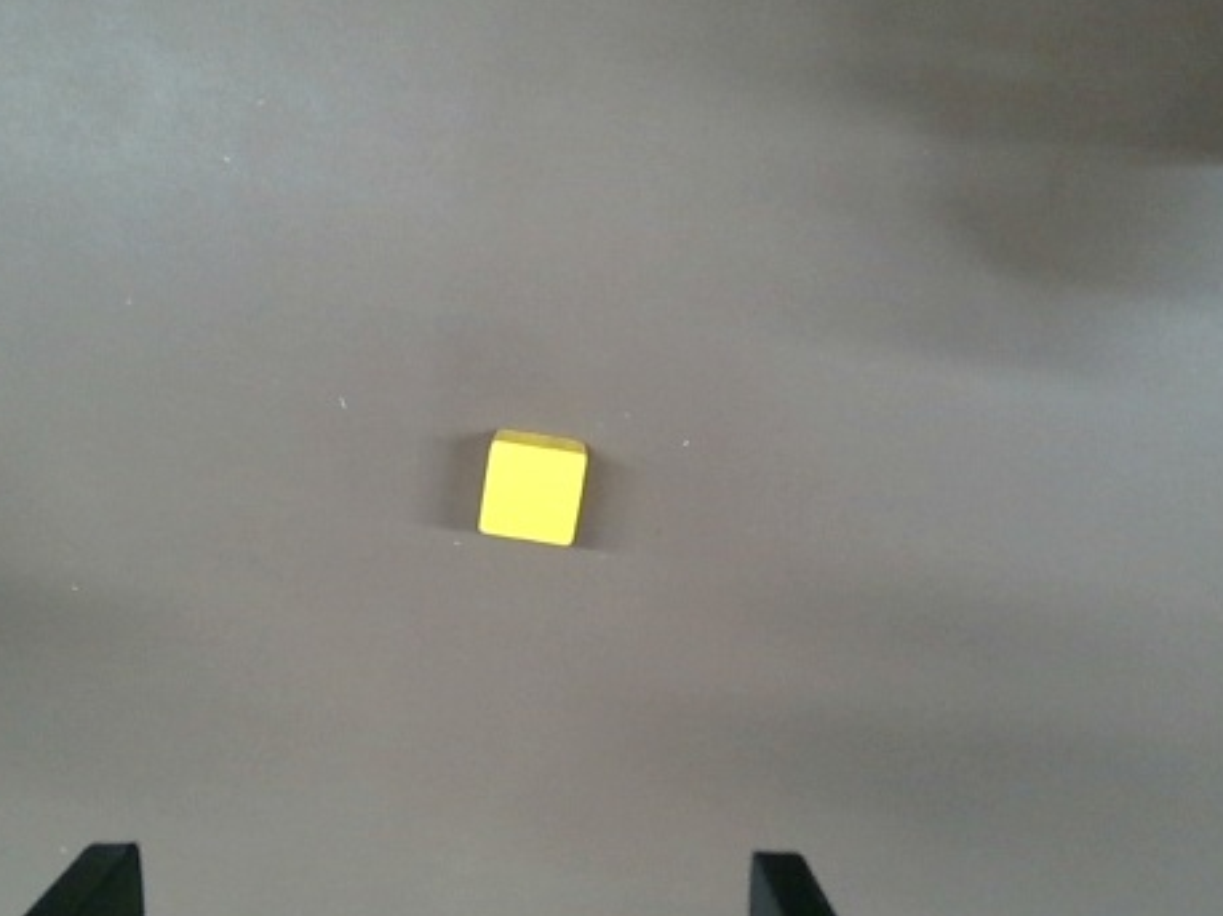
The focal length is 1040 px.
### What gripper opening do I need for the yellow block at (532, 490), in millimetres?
47 mm

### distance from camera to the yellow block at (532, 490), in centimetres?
52.7 cm

